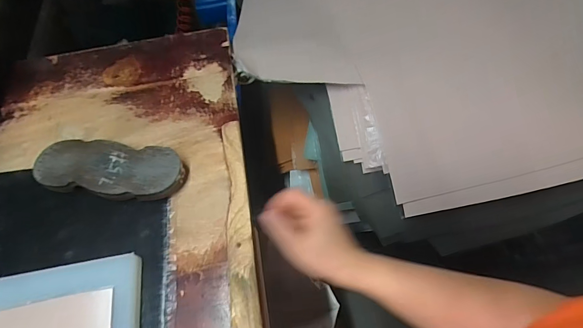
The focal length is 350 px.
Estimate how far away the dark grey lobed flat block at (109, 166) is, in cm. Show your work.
Opposite edges: (34, 161), (185, 179)
Physical size ≈ 20.6 cm
Size in pixels = √((185 - 34)² + (179 - 161)²) = 152 px
Distance = focal length × physical size / size in pixels = 350 × 20.6 / 152 = 47.4 cm
